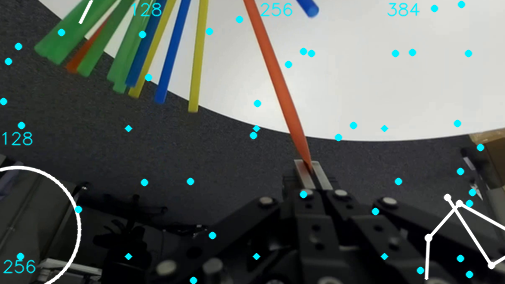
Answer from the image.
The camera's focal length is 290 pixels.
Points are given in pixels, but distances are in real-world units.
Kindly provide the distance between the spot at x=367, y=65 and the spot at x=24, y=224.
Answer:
3.22m
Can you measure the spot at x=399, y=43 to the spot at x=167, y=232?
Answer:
3.85m
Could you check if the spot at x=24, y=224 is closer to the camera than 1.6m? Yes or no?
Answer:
No
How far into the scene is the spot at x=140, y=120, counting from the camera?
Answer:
1.88m
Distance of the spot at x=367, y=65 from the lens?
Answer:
0.47m
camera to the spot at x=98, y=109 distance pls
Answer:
1.83m
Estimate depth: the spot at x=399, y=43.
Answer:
0.43m
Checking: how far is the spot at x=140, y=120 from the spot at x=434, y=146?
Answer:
1.83m
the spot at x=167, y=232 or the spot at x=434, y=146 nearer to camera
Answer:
The spot at x=434, y=146
